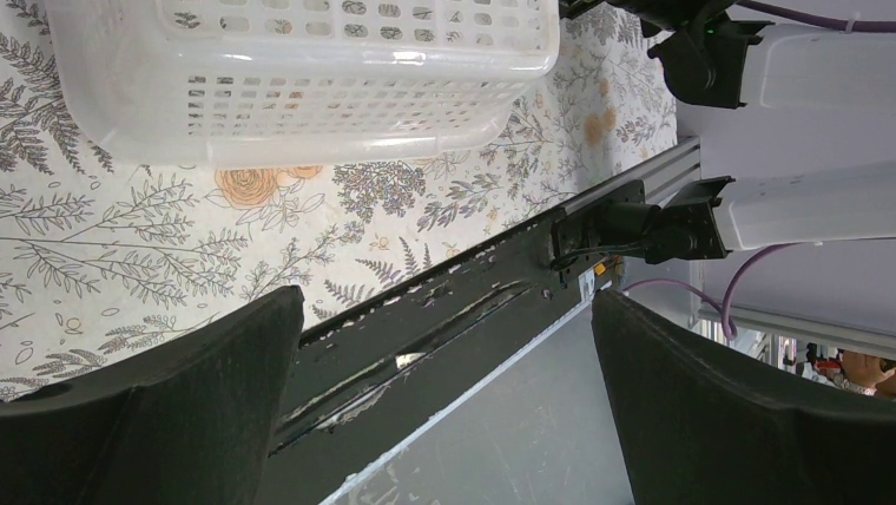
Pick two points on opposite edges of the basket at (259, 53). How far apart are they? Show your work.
True size ≈ 24.9 cm
Edges: (57, 54), (555, 54)
Apparent size = 555 - 57 = 498 px
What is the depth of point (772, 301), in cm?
80.2
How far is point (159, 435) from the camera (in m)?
0.077
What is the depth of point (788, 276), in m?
0.776
